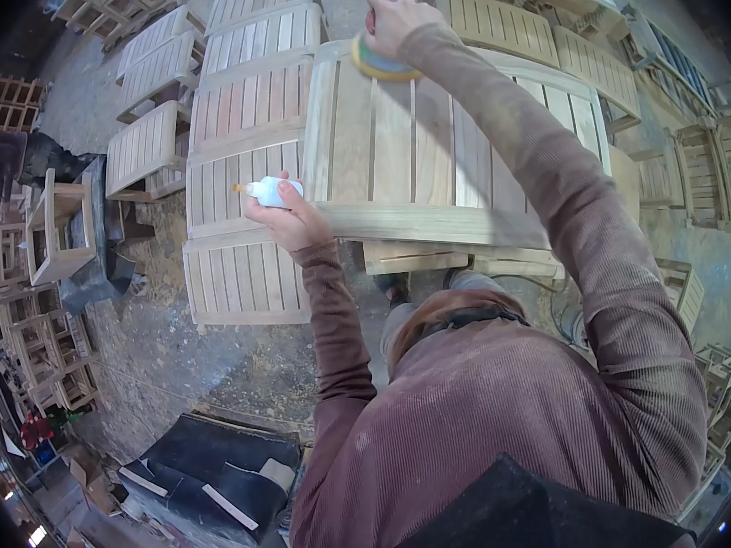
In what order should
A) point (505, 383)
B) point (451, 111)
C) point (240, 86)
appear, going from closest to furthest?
point (505, 383) → point (451, 111) → point (240, 86)

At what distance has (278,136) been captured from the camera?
2.542 feet

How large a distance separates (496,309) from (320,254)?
0.247 meters

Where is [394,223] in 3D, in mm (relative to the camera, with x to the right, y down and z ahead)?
(36, -62, 339)

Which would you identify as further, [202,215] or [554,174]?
[202,215]

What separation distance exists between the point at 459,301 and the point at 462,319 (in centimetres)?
4.2

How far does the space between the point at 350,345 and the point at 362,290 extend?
35.71 inches

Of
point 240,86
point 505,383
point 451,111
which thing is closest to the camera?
point 505,383

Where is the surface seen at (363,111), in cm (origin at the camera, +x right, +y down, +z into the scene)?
(-0.4, -21.3, 32.3)

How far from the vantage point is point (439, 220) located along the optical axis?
334 millimetres

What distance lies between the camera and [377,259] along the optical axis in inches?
31.92

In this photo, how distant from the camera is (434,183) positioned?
0.329 metres

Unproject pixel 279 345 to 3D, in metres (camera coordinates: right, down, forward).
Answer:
(-0.432, 0.359, 1.342)

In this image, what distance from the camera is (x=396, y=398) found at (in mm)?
221

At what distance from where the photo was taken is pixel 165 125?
794 mm

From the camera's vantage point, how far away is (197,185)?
812 millimetres

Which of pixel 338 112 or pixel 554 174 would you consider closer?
pixel 554 174

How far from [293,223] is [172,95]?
5.169 ft

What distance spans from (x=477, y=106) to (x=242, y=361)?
5.074 ft

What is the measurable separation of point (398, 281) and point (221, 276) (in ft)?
2.315

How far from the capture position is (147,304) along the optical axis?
1.363 m

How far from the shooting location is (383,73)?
12.36 inches

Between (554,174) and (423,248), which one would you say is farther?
(423,248)
